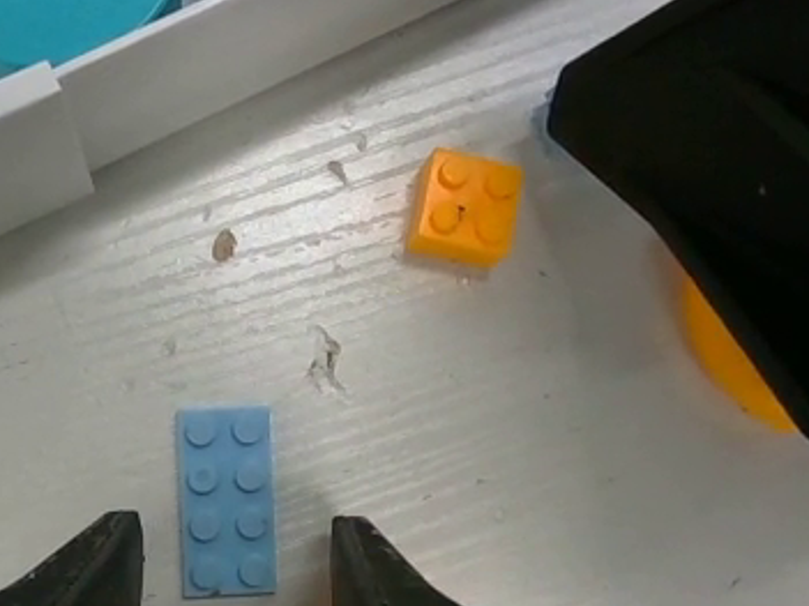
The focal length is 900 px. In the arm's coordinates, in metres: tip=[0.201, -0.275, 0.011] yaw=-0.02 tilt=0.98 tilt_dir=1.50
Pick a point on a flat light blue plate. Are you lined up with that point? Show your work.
Flat light blue plate: at (227, 501)
Going straight down, the gripper lands at: (245, 534)
Error right in the image ≈ -0.003 m
Error up in the image ≈ 0.006 m
Image right, in the arm's axes = (cos(yaw), sin(yaw)) = (cos(-0.02), sin(-0.02)) = (1.000, -0.020)
Image up, in the arm's axes = (-sin(yaw), cos(yaw)) = (0.020, 1.000)
Move = error right × image right + error up × image up = -0.003 × (1.000, -0.020) + 0.006 × (0.020, 1.000) = (-0.003, 0.006) m
Goal = tip + move = (0.201, -0.275) + (-0.003, 0.006) = (0.198, -0.269) m
Distance to move = √((-0.003)² + 0.006²) = 0.007 m
Lined up (within 0.02 m)? 0.007 < 0.02, so yes
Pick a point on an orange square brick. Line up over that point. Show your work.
Orange square brick: at (466, 210)
Going straight down, the gripper lands at: (245, 534)
Error right in the image ≈ 0.037 m
Error up in the image ≈ 0.055 m
Image right, in the arm's axes = (cos(yaw), sin(yaw)) = (cos(-0.02), sin(-0.02)) = (1.000, -0.020)
Image up, in the arm's axes = (-sin(yaw), cos(yaw)) = (0.020, 1.000)
Move = error right × image right + error up × image up = 0.037 × (1.000, -0.020) + 0.055 × (0.020, 1.000) = (0.038, 0.054) m
Goal = tip + move = (0.201, -0.275) + (0.038, 0.054) = (0.239, -0.221) m
Distance to move = √(0.038² + 0.054²) = 0.066 m
Lined up already (within 0.02 m)? 0.066 ≥ 0.02, so no
